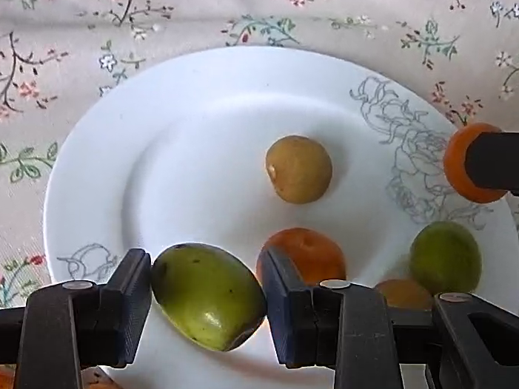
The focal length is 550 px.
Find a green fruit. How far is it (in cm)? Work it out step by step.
Location: (207, 293)
Edge pixels: (174, 325), (239, 261)
Apparent size = sqrt((239 - 174)**2 + (325 - 261)**2) = 91 px
Real size ~ 2.5 cm
Distance = focal length * real size / apparent size = 550 * 2.5 / 91 = 15.1 cm
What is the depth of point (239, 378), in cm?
17.3
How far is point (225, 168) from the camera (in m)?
0.243
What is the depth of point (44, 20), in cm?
30.4
